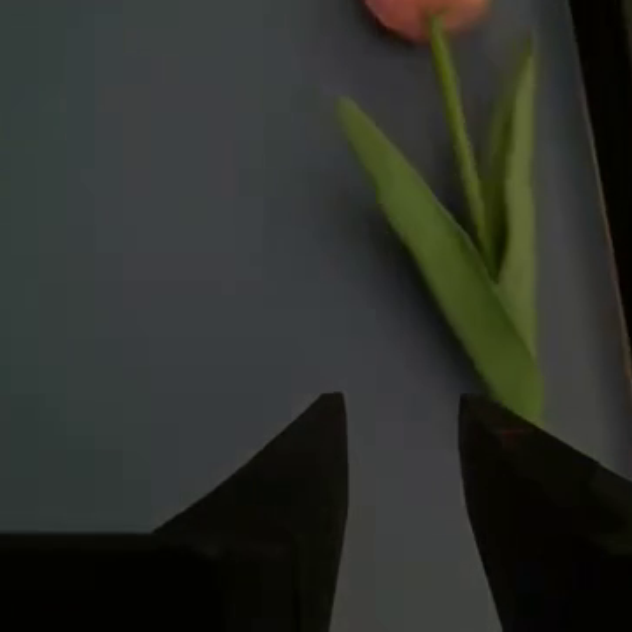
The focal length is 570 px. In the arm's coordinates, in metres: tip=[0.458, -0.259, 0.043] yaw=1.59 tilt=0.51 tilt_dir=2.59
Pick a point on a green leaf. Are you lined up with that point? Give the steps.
Green leaf: at (436, 239)
Where the gripper would land: (341, 398)
Gap right in the picture ≈ 0.021 m
Gap up in the picture ≈ 0.042 m
Picture right, in the arm's axes = (cos(yaw), sin(yaw)) = (cos(1.59), sin(1.59)) = (-0.019, 1.000)
Picture up, in the arm's axes = (-sin(yaw), cos(yaw)) = (-1.000, -0.019)
Move = gap right × picture right + gap up × picture up = 0.021 × (-0.019, 1.000) + 0.042 × (-1.000, -0.019) = (-0.042, 0.020) m
Target = tip + move = (0.458, -0.259) + (-0.042, 0.020) = (0.416, -0.239) m
Distance to move = √((-0.042)² + 0.020²) = 0.047 m
Lined up (within 0.02 m)? 0.047 ≥ 0.02, so no
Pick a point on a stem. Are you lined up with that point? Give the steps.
Stem: at (443, 60)
Where the gripper would land: (341, 398)
Gap right in the picture ≈ 0.027 m
Gap up in the picture ≈ 0.095 m
Picture right, in the arm's axes = (cos(yaw), sin(yaw)) = (cos(1.59), sin(1.59)) = (-0.019, 1.000)
Picture up, in the arm's axes = (-sin(yaw), cos(yaw)) = (-1.000, -0.019)
Move = gap right × picture right + gap up × picture up = 0.027 × (-0.019, 1.000) + 0.095 × (-1.000, -0.019) = (-0.096, 0.025) m
Target = tip + move = (0.458, -0.259) + (-0.096, 0.025) = (0.362, -0.234) m
Distance to move = √((-0.096)² + 0.025²) = 0.099 m
Lined up (within 0.02 m)? 0.099 ≥ 0.02, so no
